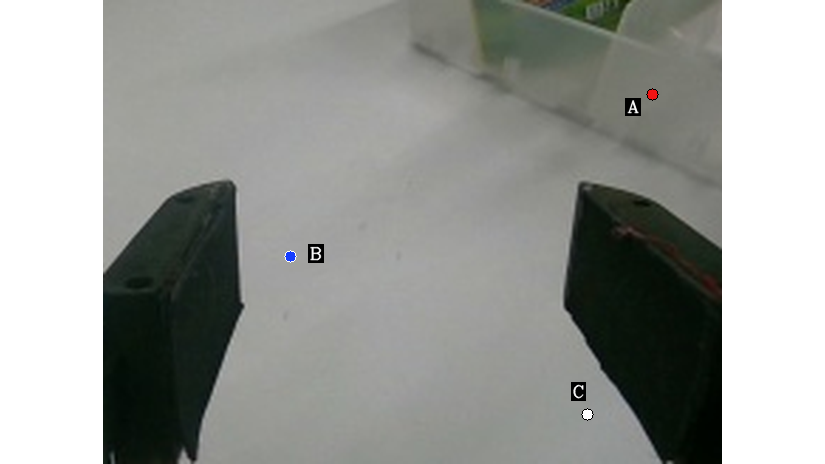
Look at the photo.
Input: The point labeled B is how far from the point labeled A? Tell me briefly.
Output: 17.2cm or so.
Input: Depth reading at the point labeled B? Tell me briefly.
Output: The camera is 24.0cm from the point labeled B.
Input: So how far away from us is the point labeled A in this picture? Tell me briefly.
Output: About 27.8cm from the camera.
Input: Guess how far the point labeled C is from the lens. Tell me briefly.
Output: 20.0cm, roughly.
